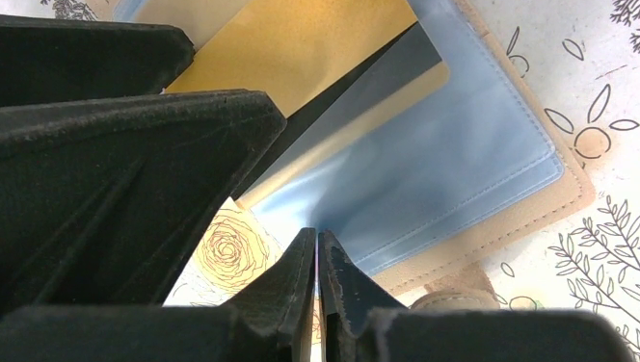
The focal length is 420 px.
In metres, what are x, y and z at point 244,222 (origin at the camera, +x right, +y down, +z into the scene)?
(-0.030, 0.017, 0.166)

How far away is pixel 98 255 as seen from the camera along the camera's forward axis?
8.5 centimetres

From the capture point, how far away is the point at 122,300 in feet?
0.30

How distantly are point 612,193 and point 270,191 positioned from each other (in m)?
0.11

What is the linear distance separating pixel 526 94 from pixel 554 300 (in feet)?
0.23

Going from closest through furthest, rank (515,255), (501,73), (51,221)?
(51,221), (501,73), (515,255)

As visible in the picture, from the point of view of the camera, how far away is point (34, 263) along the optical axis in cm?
7.6

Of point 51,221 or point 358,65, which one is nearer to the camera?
point 51,221

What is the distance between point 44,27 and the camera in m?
0.11

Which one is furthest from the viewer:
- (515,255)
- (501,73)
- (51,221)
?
(515,255)

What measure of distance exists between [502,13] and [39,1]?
172 mm

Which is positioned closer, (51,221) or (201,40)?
(51,221)

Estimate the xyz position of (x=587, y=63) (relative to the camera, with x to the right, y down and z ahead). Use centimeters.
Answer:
(7.5, -3.3, 11.7)

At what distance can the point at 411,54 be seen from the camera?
0.12 metres

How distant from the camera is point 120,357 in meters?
0.03

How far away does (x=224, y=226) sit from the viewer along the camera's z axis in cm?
17.0

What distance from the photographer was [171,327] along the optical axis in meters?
0.03

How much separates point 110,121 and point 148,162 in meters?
0.01

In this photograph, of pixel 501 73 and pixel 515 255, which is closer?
pixel 501 73

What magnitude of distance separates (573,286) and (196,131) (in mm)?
127

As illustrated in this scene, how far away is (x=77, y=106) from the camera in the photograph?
0.246ft

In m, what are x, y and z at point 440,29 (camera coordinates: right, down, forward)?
(0.033, -0.042, 0.116)

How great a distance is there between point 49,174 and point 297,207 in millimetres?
87
